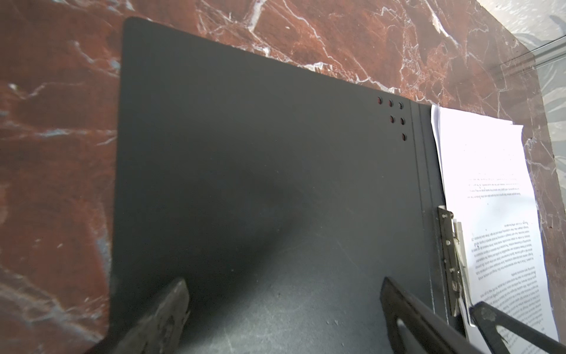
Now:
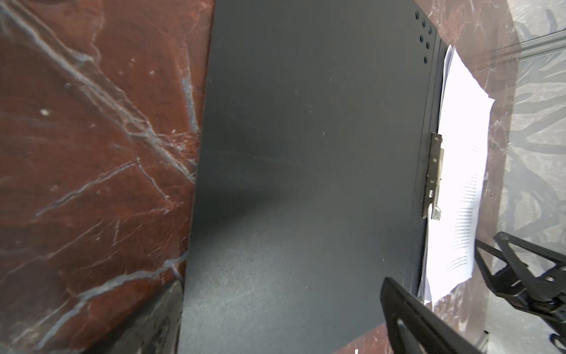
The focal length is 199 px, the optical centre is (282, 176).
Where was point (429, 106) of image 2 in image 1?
[426, 157]
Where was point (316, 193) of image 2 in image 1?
[285, 312]
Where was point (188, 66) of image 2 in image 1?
[106, 224]
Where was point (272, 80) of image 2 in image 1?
[210, 203]
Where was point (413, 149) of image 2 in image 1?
[415, 212]
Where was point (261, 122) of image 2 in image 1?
[199, 253]
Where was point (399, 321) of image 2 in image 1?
on the gripper
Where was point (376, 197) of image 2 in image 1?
[374, 287]
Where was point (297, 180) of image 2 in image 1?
[255, 304]
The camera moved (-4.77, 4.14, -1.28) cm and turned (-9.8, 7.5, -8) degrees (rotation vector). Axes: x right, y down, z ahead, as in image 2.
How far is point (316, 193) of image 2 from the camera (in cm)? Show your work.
In image 1: (285, 312)
Lens distortion: small, but non-square pixels can throw off triangulation
Estimated depth ≈ 14.2 cm
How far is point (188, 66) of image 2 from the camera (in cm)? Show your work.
In image 1: (106, 224)
Lens distortion: small, but non-square pixels can throw off triangulation
Estimated depth ≈ 9.2 cm
